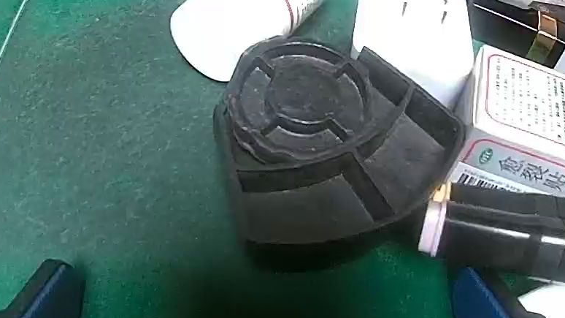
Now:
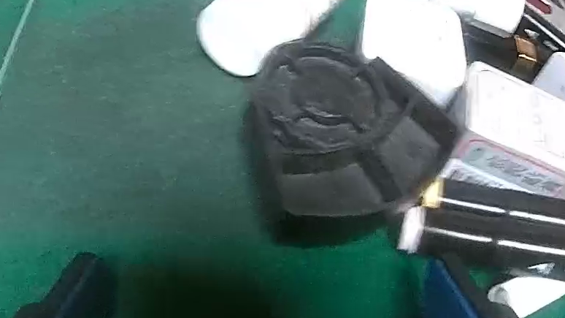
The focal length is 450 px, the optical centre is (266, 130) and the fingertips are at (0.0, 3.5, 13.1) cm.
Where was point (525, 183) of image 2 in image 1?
[548, 186]
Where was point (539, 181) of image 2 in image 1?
[563, 183]
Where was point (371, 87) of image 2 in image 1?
[359, 85]
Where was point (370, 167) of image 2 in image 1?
[356, 180]
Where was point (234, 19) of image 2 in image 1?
[210, 18]
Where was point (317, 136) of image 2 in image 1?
[291, 147]
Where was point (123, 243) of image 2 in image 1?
[101, 266]
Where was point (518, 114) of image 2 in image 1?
[536, 104]
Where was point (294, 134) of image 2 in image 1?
[264, 146]
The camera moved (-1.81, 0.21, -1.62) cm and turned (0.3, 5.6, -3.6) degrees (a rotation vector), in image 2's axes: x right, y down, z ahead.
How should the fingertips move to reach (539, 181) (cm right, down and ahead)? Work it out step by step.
Match in image 1: (563, 183)
Lens distortion: too large to triangulate
Depth ≈ 13.3 cm
Right of the camera ≈ 9.4 cm
Down from the camera ≈ 1.8 cm
Offset = (right, down, depth) − fingertips = (9.4, 1.8, 13.3) − (0.0, 3.5, 13.1) = (9.4, -1.7, 0.2) cm
Between the fingers? no
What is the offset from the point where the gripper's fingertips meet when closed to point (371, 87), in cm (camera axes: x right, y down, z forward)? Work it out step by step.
Match in image 1: (359, 85)
Lens distortion: small
Without the rotation = (359, 85) rotated by (-0.3, -5.6, 3.6) degrees = (316, 93)
Parallax in x = 316 − 371 = -55 px
Pixels from centre = 316 − 266 = 50 px
Depth = (focal length × move right − pixels from centre × move ahead) ÷ parallax = (450 × (-1.81) − 50 × (-1.62)) ÷ (-55) = (-814.5 − (-81)) ÷ (-55) = -733.5 ÷ (-55) = 13.3 cm
Right of the camera = (x − centre x) × depth ÷ focal length = (371 − 266) × 13.3 ÷ 450 = 3.1 cm
Down from the camera = (y − centre y) × depth ÷ focal length = (87 − 130) × 13.3 ÷ 450 = -1.3 cm
Offset = (right, down, depth) − fingertips = (3.1, -1.3, 13.3) − (0.0, 3.5, 13.1) = (3.1, -4.8, 0.2) cm
Between the fingers? no
